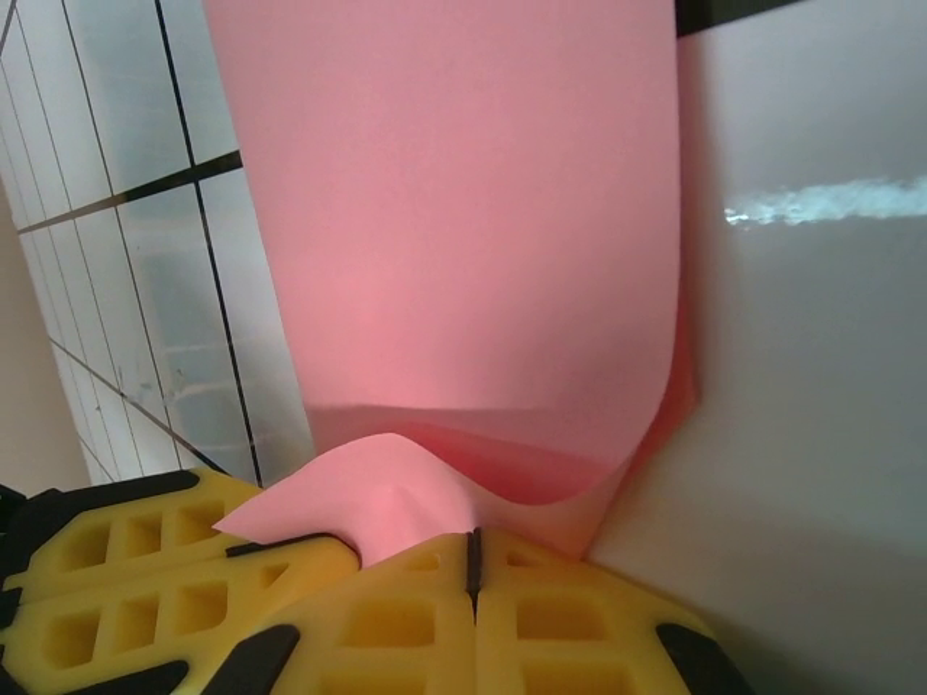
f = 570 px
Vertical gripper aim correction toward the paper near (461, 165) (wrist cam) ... Up
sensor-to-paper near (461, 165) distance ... 7.7 cm
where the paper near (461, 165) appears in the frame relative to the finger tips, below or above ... Above
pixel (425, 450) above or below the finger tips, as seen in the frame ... Above
